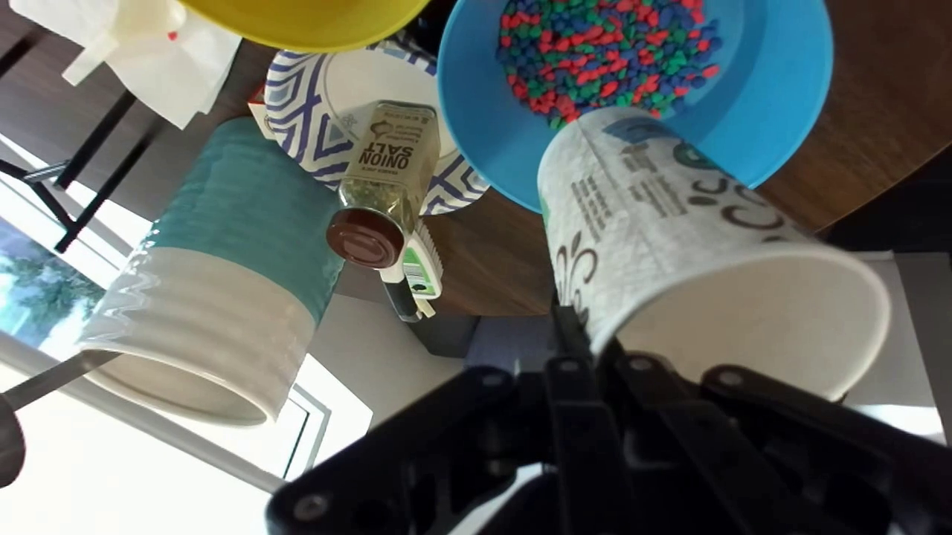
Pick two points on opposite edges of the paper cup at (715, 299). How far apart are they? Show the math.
Real span: about 12.2 cm
Endpoints: (538, 177), (846, 390)
Span in pixels = sqrt((846 - 538)^2 + (390 - 177)^2) = 374 px
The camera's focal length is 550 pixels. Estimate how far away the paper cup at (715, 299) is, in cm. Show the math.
Distance = focal length * real span / span in pixels = 550 * 12.2 / 374 = 17.9 cm
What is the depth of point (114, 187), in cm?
46.3
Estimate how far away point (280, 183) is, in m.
0.387
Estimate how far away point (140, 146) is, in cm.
45.9
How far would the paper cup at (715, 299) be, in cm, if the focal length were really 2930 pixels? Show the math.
Distance = focal length * real span / span in pixels = 2930 * 12.2 / 374 = 95.6 cm
